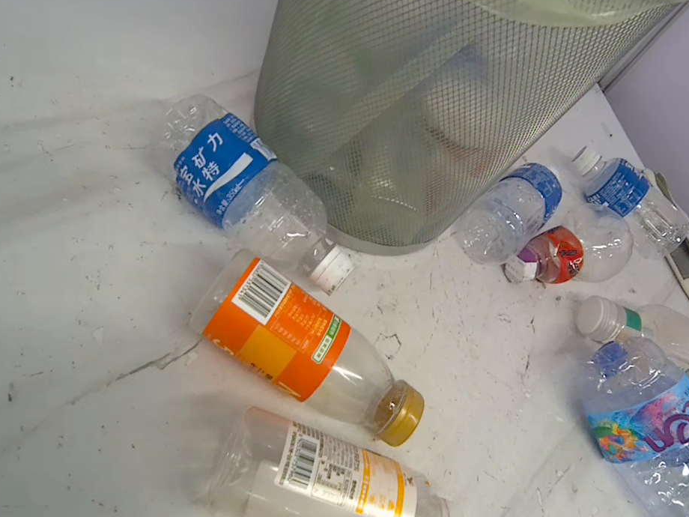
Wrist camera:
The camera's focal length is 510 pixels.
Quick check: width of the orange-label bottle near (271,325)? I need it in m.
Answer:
0.07 m
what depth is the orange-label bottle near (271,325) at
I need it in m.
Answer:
0.30 m
